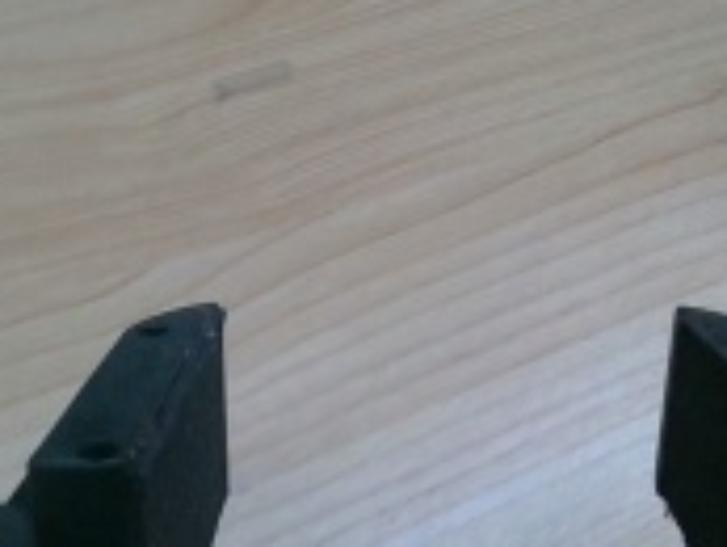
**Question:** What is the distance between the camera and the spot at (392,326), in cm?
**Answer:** I'd estimate 17.8 centimeters.

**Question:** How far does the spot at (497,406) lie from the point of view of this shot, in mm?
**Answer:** Approximately 165 millimeters.

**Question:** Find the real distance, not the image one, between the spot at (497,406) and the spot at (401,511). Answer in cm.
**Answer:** Around 2.9 centimeters.

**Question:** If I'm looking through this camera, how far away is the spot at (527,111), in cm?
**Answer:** 23.2 centimeters or so.

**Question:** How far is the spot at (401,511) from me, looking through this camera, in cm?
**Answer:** The depth is 14.8 centimeters.

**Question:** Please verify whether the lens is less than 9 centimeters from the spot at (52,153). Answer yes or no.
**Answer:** No.

